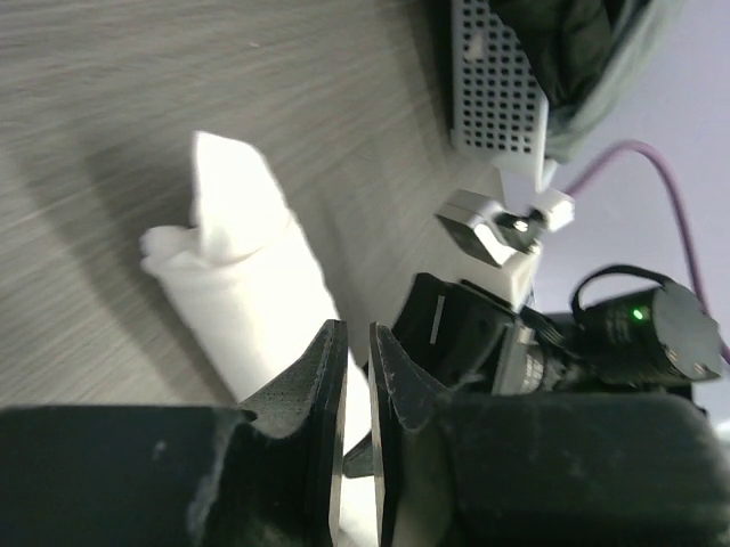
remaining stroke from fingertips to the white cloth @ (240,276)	1.9 inches
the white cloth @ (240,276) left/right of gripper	left
